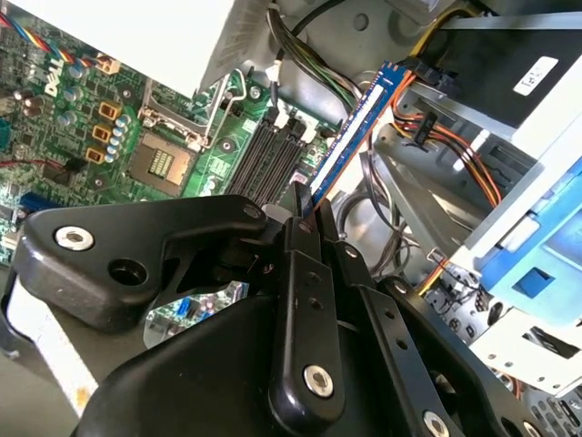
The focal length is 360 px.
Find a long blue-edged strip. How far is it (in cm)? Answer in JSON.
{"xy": [356, 129], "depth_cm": 14.3}
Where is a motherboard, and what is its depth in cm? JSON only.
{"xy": [94, 136], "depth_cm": 25.2}
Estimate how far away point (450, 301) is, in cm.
31.2
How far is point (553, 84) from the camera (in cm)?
10.9
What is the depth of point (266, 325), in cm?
7.9
